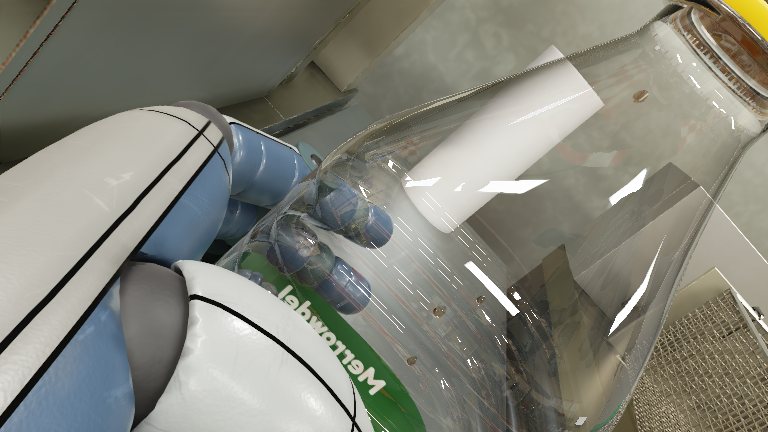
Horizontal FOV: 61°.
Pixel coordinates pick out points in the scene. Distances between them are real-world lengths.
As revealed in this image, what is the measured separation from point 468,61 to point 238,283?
1.112 meters

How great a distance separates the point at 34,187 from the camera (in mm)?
82

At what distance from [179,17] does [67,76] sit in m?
0.071

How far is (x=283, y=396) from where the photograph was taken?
0.273 ft

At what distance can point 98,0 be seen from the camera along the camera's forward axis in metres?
0.270

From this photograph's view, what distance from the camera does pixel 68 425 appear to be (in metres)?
0.063

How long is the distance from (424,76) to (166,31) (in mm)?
856

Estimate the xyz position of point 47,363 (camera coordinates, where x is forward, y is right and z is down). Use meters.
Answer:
(0.063, -0.033, 0.014)

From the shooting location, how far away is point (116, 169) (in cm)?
9.1

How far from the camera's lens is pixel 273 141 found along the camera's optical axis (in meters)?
0.150

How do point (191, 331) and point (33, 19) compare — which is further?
point (33, 19)

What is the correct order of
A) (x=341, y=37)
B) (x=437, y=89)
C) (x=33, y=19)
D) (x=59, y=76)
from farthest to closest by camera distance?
1. (x=437, y=89)
2. (x=341, y=37)
3. (x=59, y=76)
4. (x=33, y=19)

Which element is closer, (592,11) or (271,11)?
(271,11)

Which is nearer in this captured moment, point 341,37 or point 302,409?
point 302,409

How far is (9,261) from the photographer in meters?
0.068

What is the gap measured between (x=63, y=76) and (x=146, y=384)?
27.0 cm

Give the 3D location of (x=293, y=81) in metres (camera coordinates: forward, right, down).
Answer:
(0.799, -0.112, -0.166)

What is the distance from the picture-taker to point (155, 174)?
9.6 cm

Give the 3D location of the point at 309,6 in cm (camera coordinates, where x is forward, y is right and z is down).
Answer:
(52.7, -6.1, -17.0)

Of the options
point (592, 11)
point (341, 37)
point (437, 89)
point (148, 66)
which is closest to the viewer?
point (148, 66)

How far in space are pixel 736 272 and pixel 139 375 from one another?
2.877 ft

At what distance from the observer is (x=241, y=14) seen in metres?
0.419

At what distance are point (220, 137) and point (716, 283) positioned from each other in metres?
0.716
